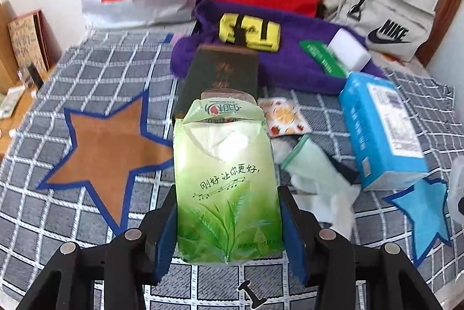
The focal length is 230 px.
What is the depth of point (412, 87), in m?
0.397
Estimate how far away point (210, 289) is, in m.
0.170
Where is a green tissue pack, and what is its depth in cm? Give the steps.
Position in the image: (224, 163)
Edge pixels: (175, 183), (275, 178)
Size in the image = √((275 - 175)² + (183 - 178)²) = 100 px
Actual size ≈ 4.9 cm
Distance = focal length × actual size / size in the image = 230 × 4.9 / 100 = 11.3 cm
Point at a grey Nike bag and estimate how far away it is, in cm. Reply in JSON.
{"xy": [394, 26], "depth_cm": 39.3}
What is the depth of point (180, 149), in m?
0.113
